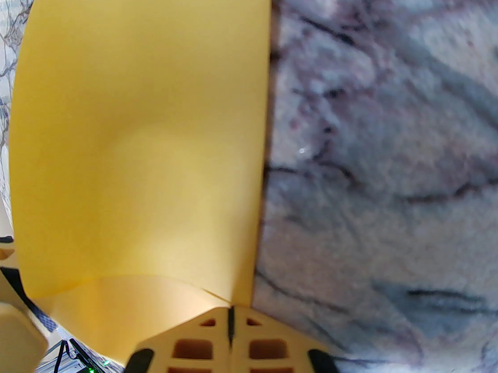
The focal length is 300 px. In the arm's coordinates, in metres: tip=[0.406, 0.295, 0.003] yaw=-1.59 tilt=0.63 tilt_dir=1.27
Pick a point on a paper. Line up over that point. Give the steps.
Paper: pixel (137, 125)
Going straight down, the gripper lands at: (240, 296)
Gap right in the picture ≈ -0.032 m
Gap up in the picture ≈ 0.054 m
Picture right, in the arm's axes = (cos(yaw), sin(yaw)) = (cos(-1.59), sin(-1.59)) = (-0.019, -1.000)
Picture up, in the arm's axes = (-sin(yaw), cos(yaw)) = (1.000, -0.019)
Move = gap right · picture right + gap up · picture up = -0.032 · (-0.019, -1.000) + 0.054 · (1.000, -0.019) = (0.055, 0.031) m
New position = tip + move = (0.406, 0.295) + (0.055, 0.031) = (0.461, 0.326) m
Length of the move = √(0.055² + 0.031²) = 0.063 m
Lined up to begin with (within 0.02 m)? 0.063 ≥ 0.02, so no
